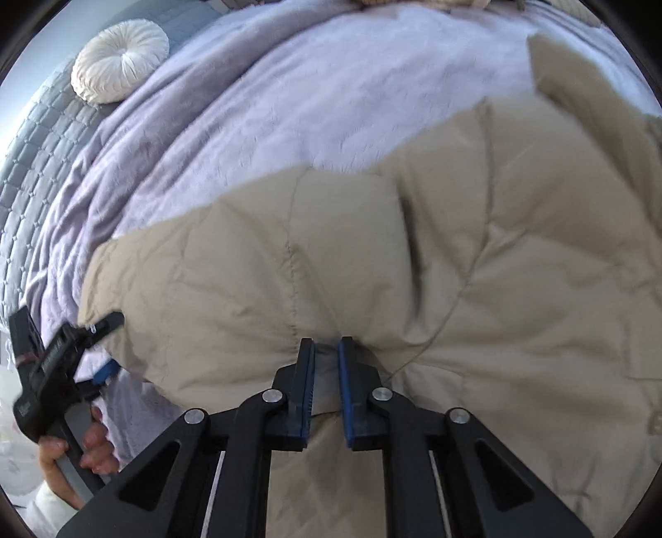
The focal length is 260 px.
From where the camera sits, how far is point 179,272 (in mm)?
161

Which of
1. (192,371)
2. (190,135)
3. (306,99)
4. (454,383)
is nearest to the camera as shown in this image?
(454,383)

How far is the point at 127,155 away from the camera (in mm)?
261

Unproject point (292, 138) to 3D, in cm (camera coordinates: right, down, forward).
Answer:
(-2.7, -11.7, 18.1)

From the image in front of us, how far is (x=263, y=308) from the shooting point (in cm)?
12.8

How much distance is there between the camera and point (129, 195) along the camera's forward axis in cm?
27.1

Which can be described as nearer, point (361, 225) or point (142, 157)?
point (361, 225)

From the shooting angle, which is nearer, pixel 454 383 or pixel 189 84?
pixel 454 383

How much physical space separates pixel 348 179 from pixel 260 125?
5.60 inches

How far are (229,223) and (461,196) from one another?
5.16 inches

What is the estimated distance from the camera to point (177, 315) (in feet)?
0.50

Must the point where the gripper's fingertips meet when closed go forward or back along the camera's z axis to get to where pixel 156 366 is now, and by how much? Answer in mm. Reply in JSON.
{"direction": "forward", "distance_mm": 28}

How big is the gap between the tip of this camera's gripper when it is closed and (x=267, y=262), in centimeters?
5.8

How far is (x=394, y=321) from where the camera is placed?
0.11m

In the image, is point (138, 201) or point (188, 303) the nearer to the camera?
point (188, 303)

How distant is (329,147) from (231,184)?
0.290ft

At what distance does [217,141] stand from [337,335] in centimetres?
23.6

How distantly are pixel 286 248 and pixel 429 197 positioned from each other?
75mm

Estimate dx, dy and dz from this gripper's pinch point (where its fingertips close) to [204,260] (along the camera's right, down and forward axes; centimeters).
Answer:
(-7.9, -5.2, 2.2)

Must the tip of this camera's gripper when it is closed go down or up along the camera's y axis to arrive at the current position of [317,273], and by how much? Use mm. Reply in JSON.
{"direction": "up", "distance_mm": 42}

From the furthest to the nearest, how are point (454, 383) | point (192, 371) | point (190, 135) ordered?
1. point (190, 135)
2. point (192, 371)
3. point (454, 383)

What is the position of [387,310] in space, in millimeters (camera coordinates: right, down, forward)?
(27, 11, 110)

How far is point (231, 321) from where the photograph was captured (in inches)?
5.31

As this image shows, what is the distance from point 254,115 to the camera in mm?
213

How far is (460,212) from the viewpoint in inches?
4.01

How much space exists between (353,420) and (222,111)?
0.33 metres

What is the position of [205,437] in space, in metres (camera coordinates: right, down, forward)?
(-0.036, 0.045, 0.060)
